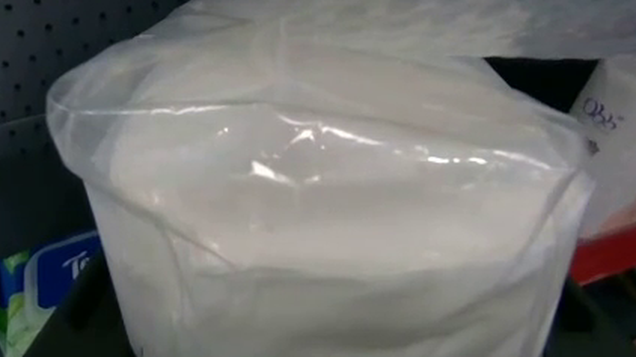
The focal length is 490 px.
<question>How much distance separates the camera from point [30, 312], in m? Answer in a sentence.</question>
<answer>Point [30, 312] appears at a camera distance of 0.312 m.</answer>
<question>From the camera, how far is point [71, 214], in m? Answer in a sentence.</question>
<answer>The camera is separated from point [71, 214] by 0.454 m.</answer>
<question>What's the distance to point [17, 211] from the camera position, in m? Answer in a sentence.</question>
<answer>The estimated depth of point [17, 211] from the camera is 0.457 m.</answer>
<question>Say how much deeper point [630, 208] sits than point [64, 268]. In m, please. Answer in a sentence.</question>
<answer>In this image, point [630, 208] is behind point [64, 268] by roughly 0.087 m.</answer>
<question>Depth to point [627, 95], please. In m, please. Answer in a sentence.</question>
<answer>Point [627, 95] is at a depth of 0.350 m.</answer>
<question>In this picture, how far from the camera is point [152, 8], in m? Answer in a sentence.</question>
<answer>Looking through the camera, point [152, 8] is about 0.473 m away.</answer>
